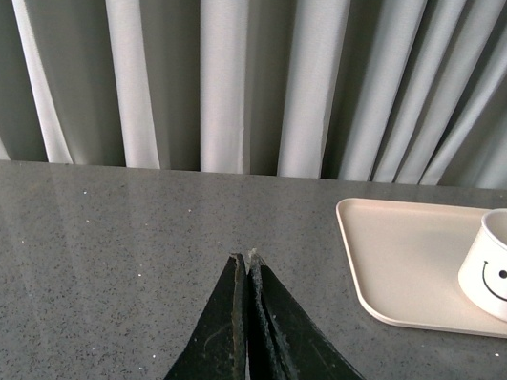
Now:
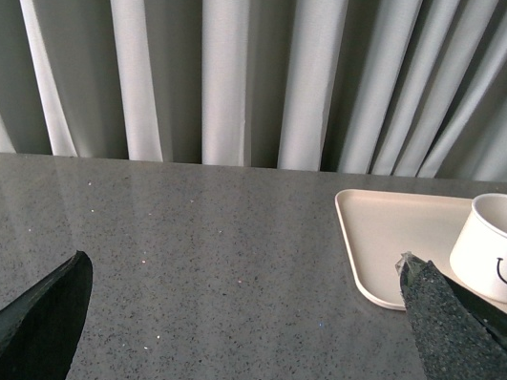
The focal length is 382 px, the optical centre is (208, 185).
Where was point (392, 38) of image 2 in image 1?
[395, 44]
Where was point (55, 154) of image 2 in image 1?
[51, 161]
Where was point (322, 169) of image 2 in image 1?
[322, 176]
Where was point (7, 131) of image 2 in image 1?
[1, 138]
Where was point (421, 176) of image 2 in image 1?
[424, 183]
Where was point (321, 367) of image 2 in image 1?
out of view
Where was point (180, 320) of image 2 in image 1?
[177, 338]
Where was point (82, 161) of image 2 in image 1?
[78, 169]
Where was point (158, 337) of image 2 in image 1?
[153, 356]
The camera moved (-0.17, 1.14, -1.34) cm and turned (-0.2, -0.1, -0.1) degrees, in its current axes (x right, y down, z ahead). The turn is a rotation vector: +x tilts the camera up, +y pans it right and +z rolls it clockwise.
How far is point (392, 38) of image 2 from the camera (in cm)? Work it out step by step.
Same point in image 1: (395, 44)
Lens distortion: small
Without the rotation = (395, 44) rotated by (0.2, 0.1, 0.1) degrees = (396, 43)
Parallax in y = 43 - 38 = 5 px, too small to triangulate
Depth by eye ~ 50.4 cm
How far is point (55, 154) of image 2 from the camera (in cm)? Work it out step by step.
Same point in image 1: (51, 161)
Lens distortion: small
Without the rotation = (51, 161) rotated by (0.2, 0.1, 0.1) degrees = (52, 159)
Parallax in y = 159 - 154 = 5 px, too small to triangulate
Depth by eye ~ 68.7 cm
